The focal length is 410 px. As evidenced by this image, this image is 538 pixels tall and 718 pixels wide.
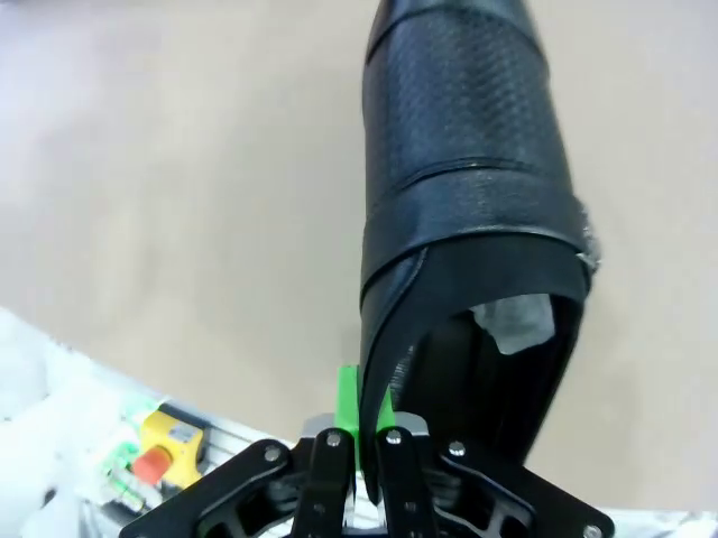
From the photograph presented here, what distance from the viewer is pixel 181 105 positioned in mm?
263

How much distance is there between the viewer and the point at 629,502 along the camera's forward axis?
246mm

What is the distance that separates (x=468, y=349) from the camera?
0.546 ft

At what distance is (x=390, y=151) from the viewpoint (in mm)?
118

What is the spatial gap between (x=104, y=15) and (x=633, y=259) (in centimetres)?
47.0

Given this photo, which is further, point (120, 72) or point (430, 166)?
point (120, 72)

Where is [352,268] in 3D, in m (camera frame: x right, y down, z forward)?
(-0.004, -0.006, 0.258)

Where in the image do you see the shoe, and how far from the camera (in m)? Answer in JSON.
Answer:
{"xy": [471, 169], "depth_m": 0.102}

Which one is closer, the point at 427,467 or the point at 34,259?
the point at 427,467

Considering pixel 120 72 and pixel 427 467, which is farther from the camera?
pixel 120 72

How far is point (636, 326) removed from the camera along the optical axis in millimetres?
228

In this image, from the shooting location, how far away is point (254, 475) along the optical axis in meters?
0.088

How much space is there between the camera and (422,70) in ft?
0.373

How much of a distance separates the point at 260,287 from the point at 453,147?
19.5 centimetres

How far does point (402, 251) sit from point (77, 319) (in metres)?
0.347

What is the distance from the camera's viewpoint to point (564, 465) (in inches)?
9.91

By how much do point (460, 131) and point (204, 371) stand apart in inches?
10.34

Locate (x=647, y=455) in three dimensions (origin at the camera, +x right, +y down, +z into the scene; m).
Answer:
(0.224, 0.138, 0.238)
